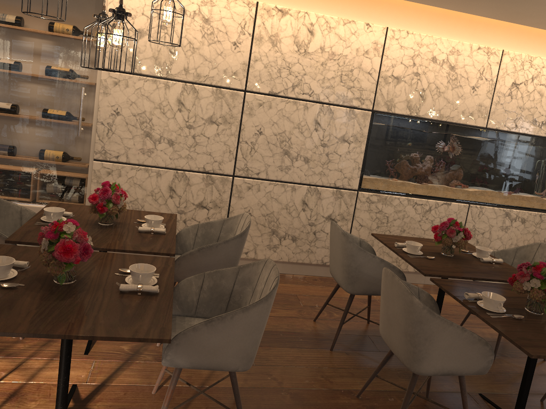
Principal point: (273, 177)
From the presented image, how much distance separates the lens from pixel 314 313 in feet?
12.8

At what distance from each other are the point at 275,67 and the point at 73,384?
116 inches

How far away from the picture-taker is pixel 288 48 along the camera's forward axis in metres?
4.29

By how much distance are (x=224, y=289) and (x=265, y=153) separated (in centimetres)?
208

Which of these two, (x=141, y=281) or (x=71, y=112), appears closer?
(x=141, y=281)

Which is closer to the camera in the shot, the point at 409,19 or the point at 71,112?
the point at 71,112

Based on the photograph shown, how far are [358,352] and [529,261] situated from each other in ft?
5.62

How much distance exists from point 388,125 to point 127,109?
8.05 ft

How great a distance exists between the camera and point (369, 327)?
3788 millimetres

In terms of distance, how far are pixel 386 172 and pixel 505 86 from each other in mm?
1490

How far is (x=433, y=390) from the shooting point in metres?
3.02

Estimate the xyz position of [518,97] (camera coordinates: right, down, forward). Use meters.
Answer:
(2.49, -0.81, 4.80)

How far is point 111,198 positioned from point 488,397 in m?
2.72

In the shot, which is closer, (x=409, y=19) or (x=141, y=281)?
(x=141, y=281)

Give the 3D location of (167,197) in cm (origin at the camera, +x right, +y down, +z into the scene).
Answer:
(-96, 19, 432)

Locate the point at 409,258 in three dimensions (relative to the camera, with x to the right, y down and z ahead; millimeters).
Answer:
(958, 574, 3321)

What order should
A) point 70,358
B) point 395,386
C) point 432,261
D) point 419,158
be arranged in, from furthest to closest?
point 419,158, point 432,261, point 395,386, point 70,358

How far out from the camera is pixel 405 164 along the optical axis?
472 centimetres

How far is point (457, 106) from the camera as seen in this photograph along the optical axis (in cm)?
469

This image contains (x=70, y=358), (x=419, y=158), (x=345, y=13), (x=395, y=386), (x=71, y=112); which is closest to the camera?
(x=70, y=358)

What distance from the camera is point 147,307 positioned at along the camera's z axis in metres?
2.00

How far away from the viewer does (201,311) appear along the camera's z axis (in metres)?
2.52

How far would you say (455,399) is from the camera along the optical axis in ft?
9.67
